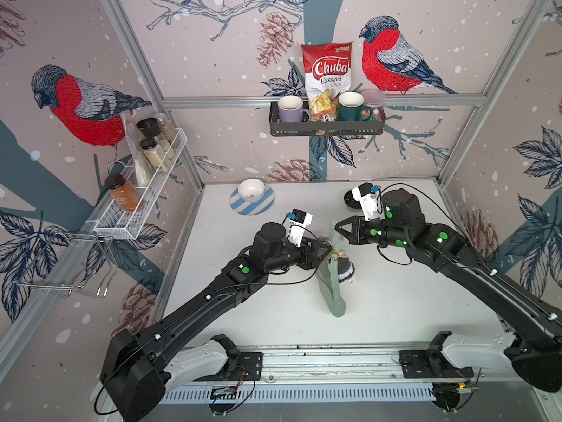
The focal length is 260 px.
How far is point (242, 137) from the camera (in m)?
1.097
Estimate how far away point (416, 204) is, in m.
0.502
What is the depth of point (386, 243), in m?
0.568
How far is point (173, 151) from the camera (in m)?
0.880
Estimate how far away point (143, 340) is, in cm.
41.3
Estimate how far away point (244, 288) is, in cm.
52.2
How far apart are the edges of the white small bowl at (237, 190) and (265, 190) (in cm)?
12.0
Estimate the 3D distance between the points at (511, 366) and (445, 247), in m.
0.237
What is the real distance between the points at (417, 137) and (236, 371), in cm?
111.1
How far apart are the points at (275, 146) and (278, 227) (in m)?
0.635
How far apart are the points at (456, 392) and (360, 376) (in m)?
0.262
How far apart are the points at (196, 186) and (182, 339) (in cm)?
93.1
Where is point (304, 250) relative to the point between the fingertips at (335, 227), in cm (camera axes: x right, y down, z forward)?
-8.2, 5.5, -4.6
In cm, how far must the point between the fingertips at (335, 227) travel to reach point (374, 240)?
12.8
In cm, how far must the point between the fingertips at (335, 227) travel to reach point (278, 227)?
16.7
